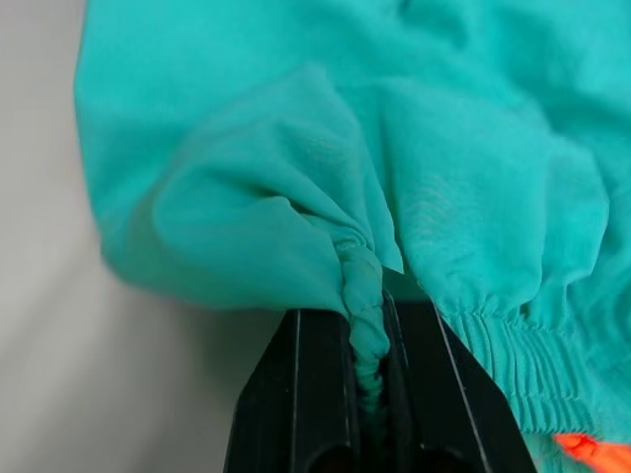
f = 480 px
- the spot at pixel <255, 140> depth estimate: 3.8 inches.
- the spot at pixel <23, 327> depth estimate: 5.9 inches.
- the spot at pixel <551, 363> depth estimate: 4.1 inches.
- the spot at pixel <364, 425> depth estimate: 2.5 inches.
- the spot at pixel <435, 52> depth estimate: 5.8 inches.
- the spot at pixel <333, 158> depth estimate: 3.8 inches.
